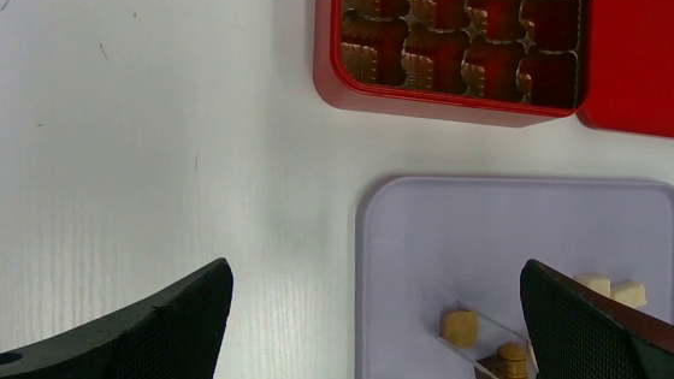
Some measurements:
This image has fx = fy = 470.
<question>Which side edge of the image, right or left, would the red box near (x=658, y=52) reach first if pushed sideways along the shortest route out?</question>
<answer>right</answer>
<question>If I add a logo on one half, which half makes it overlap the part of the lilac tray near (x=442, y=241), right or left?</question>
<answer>right</answer>
